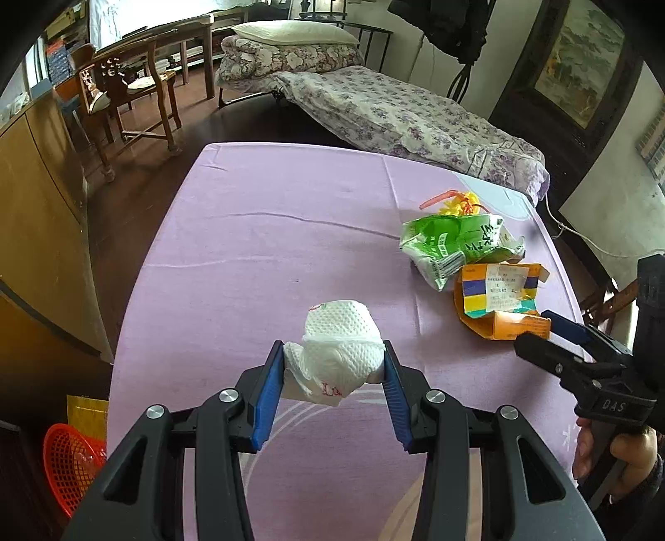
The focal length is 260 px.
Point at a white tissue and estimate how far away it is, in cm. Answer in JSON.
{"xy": [340, 353], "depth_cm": 10.1}
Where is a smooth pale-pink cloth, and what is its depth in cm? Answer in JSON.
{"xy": [266, 232], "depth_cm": 20.4}
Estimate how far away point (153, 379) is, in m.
0.132
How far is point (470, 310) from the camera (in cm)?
18.0
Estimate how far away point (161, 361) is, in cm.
14.0
